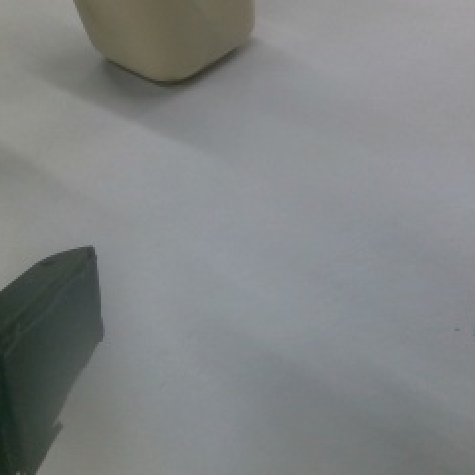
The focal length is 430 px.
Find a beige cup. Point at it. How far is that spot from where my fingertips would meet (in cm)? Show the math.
Where the fingertips would meet: at (282, 262), depth ≈ 11.2 cm
Beige cup: at (163, 36), depth ≈ 21.0 cm
Ahead = object depth − fingertip depth = 21.0 − 11.2 = 9.8 cm
Right of the fingertips ≈ -5.1 cm
Down from the fingertips ≈ -10.5 cm
Distance = √(ahead² + right² + down²) = √(9.8² + (-5.1)² + (-10.5)²) = 15.2 cm
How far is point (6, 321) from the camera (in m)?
0.06
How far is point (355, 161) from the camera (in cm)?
18.8
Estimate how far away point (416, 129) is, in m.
0.20
